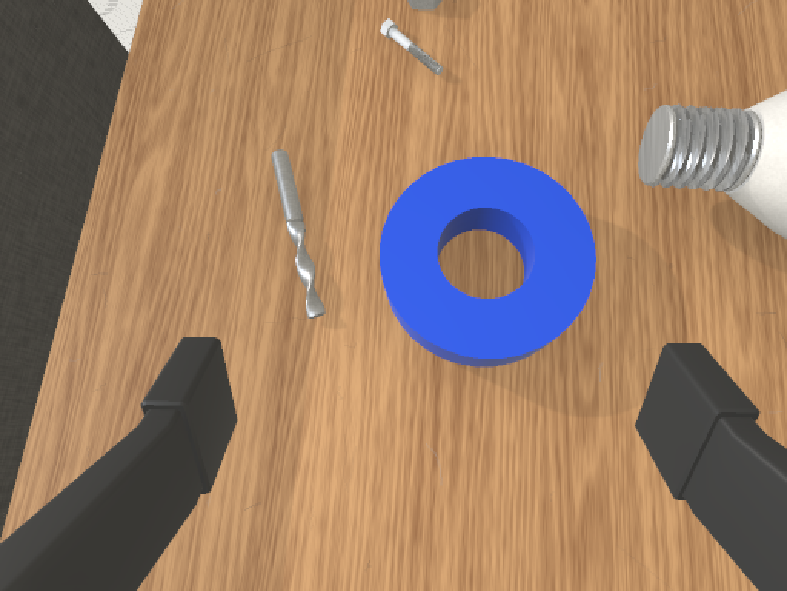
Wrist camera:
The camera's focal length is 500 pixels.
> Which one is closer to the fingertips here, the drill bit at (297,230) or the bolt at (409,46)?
the drill bit
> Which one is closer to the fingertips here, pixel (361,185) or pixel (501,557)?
pixel (501,557)
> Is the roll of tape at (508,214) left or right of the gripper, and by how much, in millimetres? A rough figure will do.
right: 28 mm
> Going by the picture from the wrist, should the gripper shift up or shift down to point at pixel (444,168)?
up
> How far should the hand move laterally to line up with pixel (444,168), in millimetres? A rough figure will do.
right: 7 mm
